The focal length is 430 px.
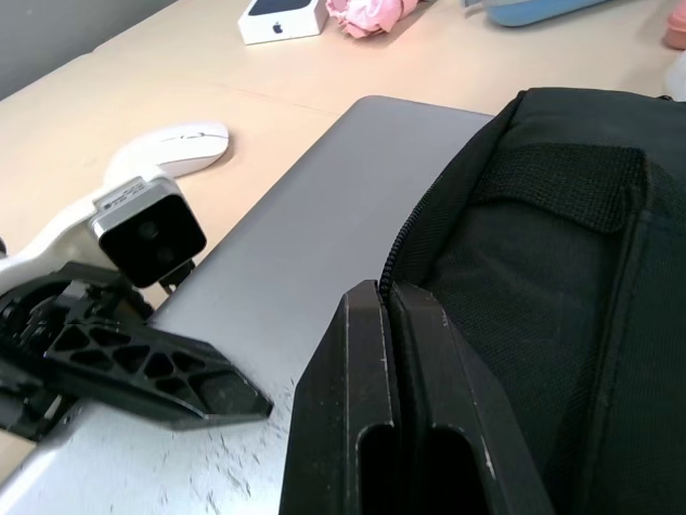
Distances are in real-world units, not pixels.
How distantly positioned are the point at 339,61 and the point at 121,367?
37.2cm

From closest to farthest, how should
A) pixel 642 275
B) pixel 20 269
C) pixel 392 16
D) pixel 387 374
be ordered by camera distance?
pixel 387 374, pixel 642 275, pixel 20 269, pixel 392 16

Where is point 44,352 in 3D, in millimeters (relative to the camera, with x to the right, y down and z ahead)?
(-96, 31, 136)

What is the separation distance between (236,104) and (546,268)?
359 millimetres

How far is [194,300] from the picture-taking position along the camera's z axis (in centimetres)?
16.5

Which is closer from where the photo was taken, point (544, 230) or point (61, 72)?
point (544, 230)

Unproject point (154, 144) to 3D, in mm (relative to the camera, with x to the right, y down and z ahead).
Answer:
(-160, -96, 359)

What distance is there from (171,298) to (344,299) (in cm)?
10.8

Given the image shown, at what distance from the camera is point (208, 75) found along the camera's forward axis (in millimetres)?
459

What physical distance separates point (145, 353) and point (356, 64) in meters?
0.354

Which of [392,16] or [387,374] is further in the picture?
[392,16]

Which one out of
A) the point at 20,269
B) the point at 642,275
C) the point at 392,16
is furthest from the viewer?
the point at 392,16

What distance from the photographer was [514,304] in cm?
11.7

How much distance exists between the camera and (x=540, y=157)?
145 mm

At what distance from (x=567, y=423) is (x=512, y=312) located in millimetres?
30

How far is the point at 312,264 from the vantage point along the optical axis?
16.7 cm

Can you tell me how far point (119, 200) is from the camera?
181mm

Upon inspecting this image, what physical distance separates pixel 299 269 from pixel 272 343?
3.3cm

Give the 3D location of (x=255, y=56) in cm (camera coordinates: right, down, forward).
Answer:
(-9.7, -22.1, 46.5)

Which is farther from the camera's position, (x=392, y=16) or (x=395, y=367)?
(x=392, y=16)

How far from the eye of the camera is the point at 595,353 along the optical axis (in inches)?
4.07

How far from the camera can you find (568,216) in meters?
0.132

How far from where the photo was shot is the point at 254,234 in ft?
0.602
